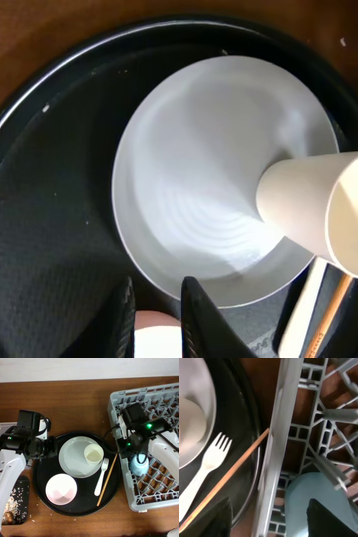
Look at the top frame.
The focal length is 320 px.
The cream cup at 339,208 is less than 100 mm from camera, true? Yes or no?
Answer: No.
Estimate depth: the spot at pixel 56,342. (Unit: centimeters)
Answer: 22.7 cm.
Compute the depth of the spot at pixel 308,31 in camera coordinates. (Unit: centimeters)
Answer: 27.8 cm.
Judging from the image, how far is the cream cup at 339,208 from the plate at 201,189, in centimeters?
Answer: 10.4 cm.
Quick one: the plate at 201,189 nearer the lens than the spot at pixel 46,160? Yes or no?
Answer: No.
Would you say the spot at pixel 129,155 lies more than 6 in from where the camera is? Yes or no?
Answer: Yes.
